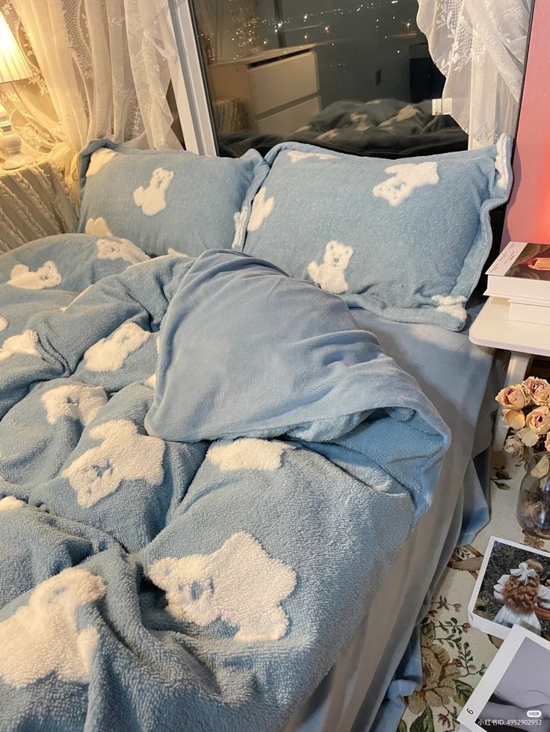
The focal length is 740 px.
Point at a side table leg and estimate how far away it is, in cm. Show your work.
Position in the image: (511, 379)
Edge pixels: (495, 452), (521, 353)
Apparent span = sqrt((521 - 495)^2 + (452 - 353)^2) = 102 px
Actual span: about 27.6 cm
Depth = focal length * actual span / apparent span = 740 * 27.6 / 102 = 200.2 cm
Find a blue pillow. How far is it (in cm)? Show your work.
Position in the image: (382, 225)
Edge pixels: (250, 216), (490, 234)
Apparent span = sqrt((490 - 250)^2 + (234 - 216)^2) = 241 px
Actual span: about 65.3 cm
Depth = focal length * actual span / apparent span = 740 * 65.3 / 241 = 200.5 cm
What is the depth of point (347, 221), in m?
2.06
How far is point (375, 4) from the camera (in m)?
2.19
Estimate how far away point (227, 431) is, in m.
1.60
